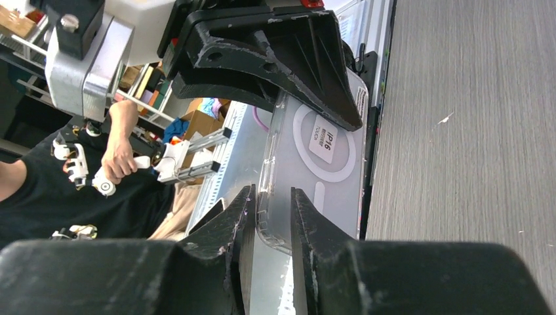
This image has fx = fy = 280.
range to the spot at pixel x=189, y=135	235 cm
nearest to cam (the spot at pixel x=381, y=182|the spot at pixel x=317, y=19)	the spot at pixel x=317, y=19
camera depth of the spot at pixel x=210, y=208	78 cm
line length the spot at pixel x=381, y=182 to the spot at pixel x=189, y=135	214 cm
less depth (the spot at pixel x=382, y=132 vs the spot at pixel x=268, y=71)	the spot at pixel x=268, y=71
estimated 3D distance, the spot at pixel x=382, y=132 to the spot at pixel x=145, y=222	94 cm
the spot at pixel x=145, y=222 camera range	105 cm
